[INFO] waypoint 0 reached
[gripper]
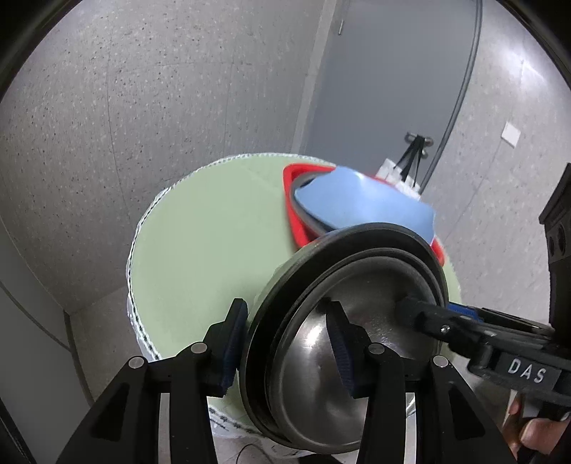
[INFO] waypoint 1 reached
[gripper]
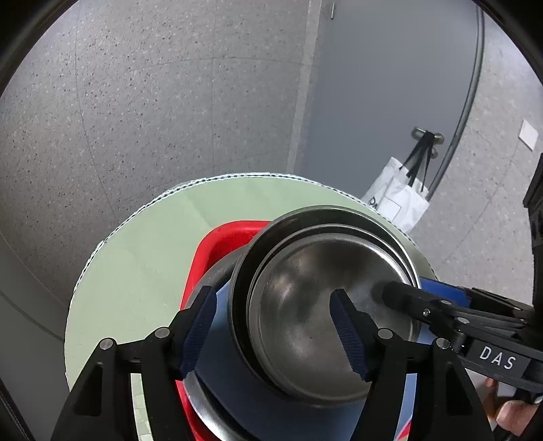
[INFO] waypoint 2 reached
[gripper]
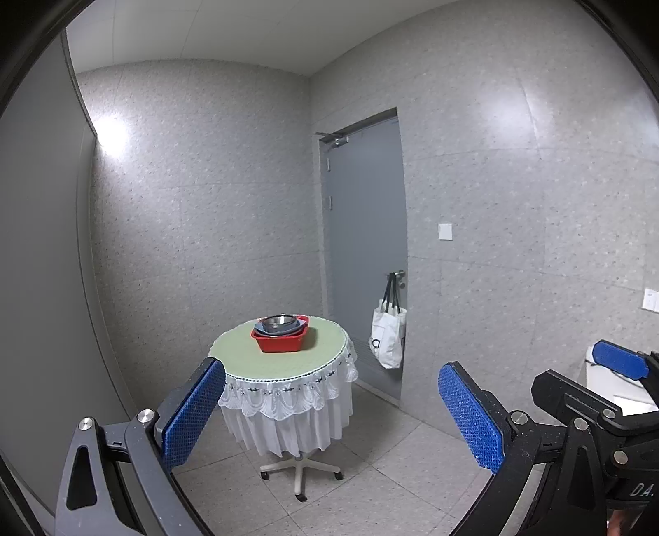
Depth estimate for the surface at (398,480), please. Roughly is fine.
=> approximately 1137 mm
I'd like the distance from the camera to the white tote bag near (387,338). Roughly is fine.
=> approximately 1644 mm
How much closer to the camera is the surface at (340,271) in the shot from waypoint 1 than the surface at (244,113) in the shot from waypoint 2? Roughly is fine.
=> 1463 mm
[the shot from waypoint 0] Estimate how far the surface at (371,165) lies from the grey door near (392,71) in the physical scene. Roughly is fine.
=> approximately 526 mm
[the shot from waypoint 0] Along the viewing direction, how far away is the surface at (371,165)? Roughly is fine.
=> approximately 1045 mm
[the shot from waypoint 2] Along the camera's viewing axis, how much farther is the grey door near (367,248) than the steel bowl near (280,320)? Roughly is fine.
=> approximately 830 mm
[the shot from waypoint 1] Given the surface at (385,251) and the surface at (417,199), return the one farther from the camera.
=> the surface at (417,199)
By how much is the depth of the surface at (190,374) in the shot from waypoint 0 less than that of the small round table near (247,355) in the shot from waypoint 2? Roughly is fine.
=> 898 mm
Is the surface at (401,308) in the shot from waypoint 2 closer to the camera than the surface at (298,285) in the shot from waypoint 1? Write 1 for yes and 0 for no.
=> 0
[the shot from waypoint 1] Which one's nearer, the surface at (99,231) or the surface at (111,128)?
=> the surface at (111,128)
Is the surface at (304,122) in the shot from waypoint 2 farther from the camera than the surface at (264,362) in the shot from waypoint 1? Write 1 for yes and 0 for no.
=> 1
